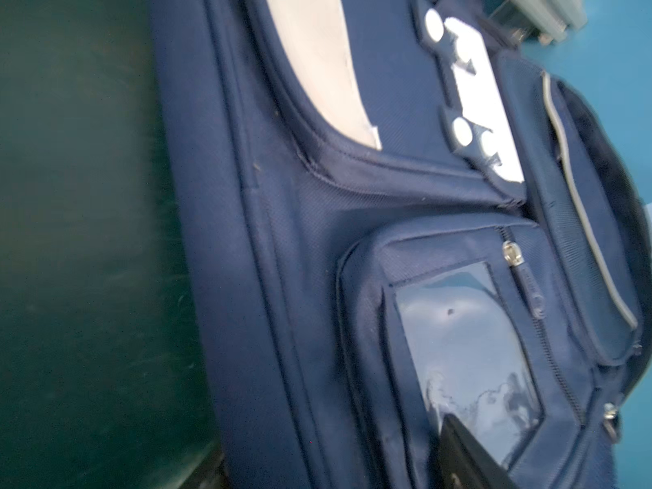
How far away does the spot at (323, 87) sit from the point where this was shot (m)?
0.092 m
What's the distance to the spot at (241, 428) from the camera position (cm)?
6.4 cm
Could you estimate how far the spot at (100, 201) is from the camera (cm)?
9.4 cm
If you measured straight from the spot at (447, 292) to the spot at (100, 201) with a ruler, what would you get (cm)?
12.5 cm
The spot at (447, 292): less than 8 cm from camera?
no
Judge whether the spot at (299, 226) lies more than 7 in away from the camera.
no
